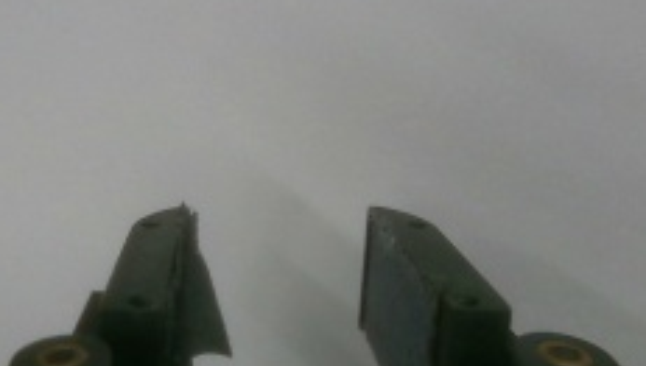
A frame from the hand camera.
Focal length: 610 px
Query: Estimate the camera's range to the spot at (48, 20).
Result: About 17.0 cm.
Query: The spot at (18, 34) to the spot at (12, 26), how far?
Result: I'd say 0.4 cm.
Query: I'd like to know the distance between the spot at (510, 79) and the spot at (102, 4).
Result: They're about 11.2 cm apart.
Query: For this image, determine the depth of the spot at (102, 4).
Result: The depth is 17.1 cm.
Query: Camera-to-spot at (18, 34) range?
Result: 16.9 cm.
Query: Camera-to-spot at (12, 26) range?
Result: The camera is 17.0 cm from the spot at (12, 26).
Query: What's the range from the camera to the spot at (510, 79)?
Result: Estimated at 15.7 cm.
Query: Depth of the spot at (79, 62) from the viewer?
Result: About 16.5 cm.
